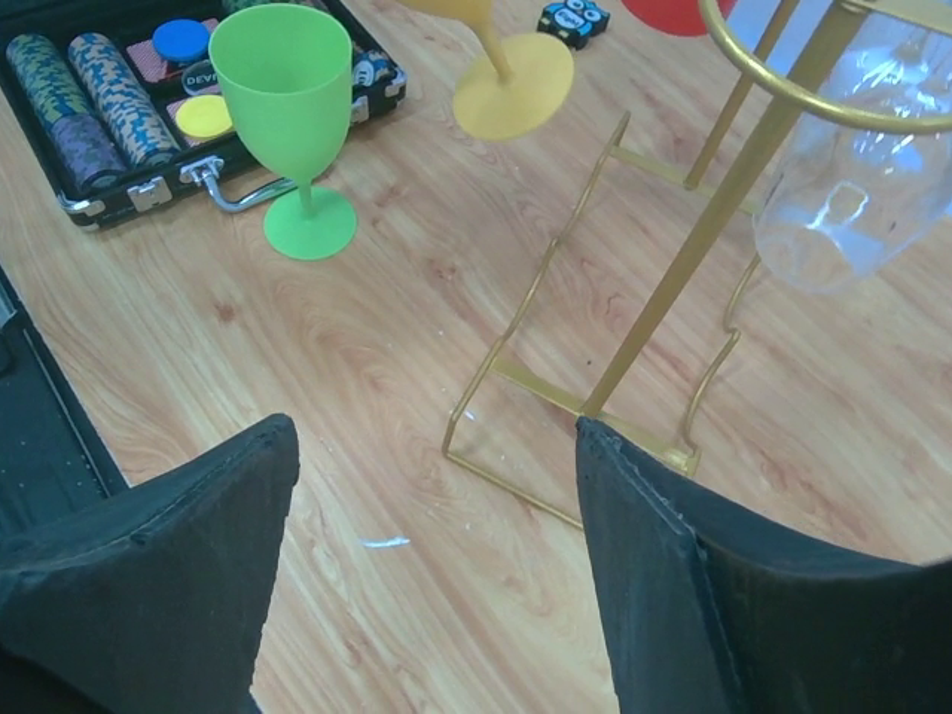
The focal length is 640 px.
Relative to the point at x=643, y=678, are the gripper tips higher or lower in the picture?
higher
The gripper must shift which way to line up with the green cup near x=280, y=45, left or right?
left
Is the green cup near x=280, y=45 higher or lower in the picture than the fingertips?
higher
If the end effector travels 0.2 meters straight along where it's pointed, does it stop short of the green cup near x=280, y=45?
yes
